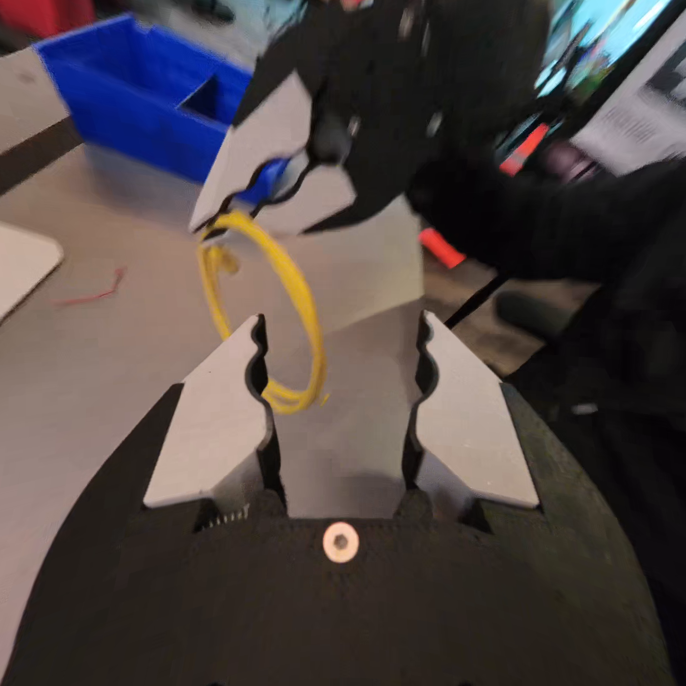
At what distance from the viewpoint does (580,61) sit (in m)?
1.85

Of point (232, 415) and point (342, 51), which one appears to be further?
point (342, 51)

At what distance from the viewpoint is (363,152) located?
0.15m

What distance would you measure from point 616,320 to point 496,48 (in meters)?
0.33

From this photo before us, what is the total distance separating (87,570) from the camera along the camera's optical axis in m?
0.05

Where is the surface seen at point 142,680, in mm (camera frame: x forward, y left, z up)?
(36, 25, -43)

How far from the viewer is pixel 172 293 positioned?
34.9 cm

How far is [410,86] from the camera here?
14.0cm

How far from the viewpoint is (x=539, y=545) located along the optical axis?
0.05 meters

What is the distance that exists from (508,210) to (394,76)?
0.25 metres

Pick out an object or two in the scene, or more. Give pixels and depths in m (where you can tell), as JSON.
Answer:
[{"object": "blue bin", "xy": [141, 92]}, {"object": "coil", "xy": [297, 293], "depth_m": 0.145}, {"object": "grey table", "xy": [111, 371], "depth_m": 0.285}, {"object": "thin red wire", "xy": [79, 301]}]

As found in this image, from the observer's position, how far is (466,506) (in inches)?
2.42

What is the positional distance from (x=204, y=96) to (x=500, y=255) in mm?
531

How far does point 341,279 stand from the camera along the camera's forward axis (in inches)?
17.91

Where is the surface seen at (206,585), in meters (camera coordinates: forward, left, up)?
(0.044, 0.021, -0.037)

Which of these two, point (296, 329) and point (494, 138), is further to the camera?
point (296, 329)

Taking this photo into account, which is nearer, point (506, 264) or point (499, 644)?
point (499, 644)
